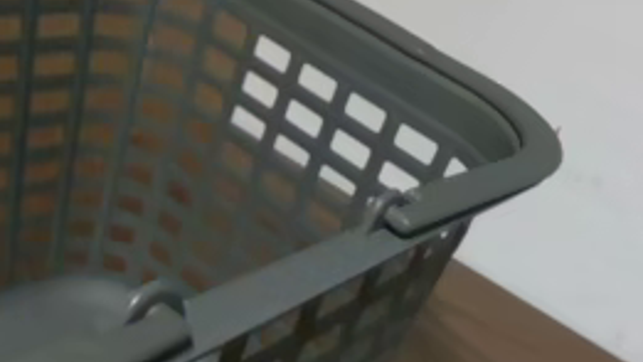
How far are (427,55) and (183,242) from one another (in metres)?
0.215

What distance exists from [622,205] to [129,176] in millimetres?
428

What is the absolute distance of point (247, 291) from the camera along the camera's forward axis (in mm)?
209

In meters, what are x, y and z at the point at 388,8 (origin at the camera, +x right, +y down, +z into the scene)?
(0.068, -0.170, 0.800)

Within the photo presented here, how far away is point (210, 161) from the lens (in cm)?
50.7

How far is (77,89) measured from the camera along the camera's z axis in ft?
1.637

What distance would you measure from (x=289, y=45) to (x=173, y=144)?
0.111 metres

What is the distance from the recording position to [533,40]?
2.363ft

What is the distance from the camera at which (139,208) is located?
1.801 ft

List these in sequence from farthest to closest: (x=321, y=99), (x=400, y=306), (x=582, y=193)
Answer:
(x=582, y=193)
(x=321, y=99)
(x=400, y=306)

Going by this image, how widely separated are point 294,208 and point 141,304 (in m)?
0.298

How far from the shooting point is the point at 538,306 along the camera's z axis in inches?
30.22

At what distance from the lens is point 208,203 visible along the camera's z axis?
51.6 centimetres

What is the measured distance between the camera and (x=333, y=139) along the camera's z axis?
1.489 feet

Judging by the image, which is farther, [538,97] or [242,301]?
[538,97]

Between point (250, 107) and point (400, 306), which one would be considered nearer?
point (400, 306)

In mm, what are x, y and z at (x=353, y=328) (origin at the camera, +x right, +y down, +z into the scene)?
(13, 58, 310)

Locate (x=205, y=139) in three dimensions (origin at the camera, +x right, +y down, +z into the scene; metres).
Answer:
(-0.069, -0.025, 0.507)

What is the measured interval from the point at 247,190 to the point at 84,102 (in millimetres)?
112

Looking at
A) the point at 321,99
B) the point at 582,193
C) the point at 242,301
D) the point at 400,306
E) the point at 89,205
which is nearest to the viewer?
the point at 242,301

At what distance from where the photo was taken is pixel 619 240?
2.325ft

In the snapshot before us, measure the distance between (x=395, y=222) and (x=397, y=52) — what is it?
0.185m

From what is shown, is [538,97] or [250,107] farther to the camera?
[538,97]
